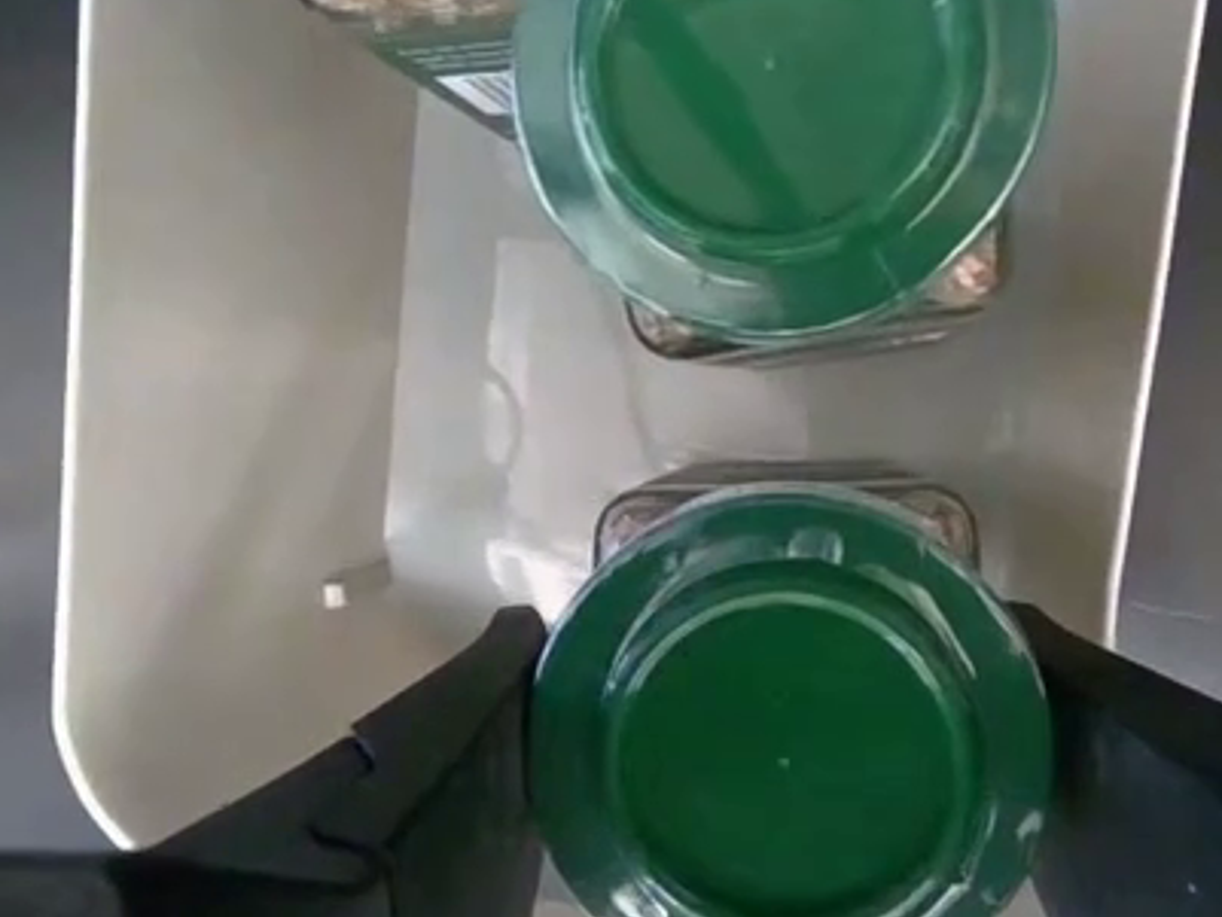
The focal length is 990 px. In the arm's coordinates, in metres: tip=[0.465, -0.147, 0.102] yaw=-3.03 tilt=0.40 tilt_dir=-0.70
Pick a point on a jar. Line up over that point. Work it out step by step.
Jar: pixel (781, 750)
Spot straight below the gripper: (767, 660)
Error right in the picture ~ 0.007 m
Error up in the picture ~ -0.001 m
Picture right, in the arm's axes = (cos(yaw), sin(yaw)) = (cos(-3.03), sin(-3.03)) = (-0.994, -0.111)
Picture up, in the arm's axes = (-sin(yaw), cos(yaw)) = (0.111, -0.994)
Move = error right * picture right + error up * picture up = 0.007 * (-0.994, -0.111) + (-0.001) * (0.111, -0.994) = (-0.007, 0.000) m
Target = tip + move = (0.465, -0.147) + (-0.007, 0.000) = (0.458, -0.147) m
Length of the move = sqrt((-0.007)**2 + 0.000**2) = 0.007 m
Already lined up (within 0.02 m)? 0.007 < 0.02, so yes
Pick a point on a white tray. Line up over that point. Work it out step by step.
White tray: pixel (242, 479)
Spot straight below the gripper: (767, 660)
Error right in the picture ~ -0.090 m
Error up in the picture ~ 0.018 m
Picture right, in the arm's axes = (cos(yaw), sin(yaw)) = (cos(-3.03), sin(-3.03)) = (-0.994, -0.111)
Picture up, in the arm's axes = (-sin(yaw), cos(yaw)) = (0.111, -0.994)
Move = error right * picture right + error up * picture up = -0.090 * (-0.994, -0.111) + 0.018 * (0.111, -0.994) = (0.091, -0.008) m
Target = tip + move = (0.465, -0.147) + (0.091, -0.008) = (0.556, -0.155) m
Length of the move = sqrt(0.091**2 + (-0.008)**2) = 0.091 m
Already lined up (within 0.02 m)? 0.091 >= 0.02, so no
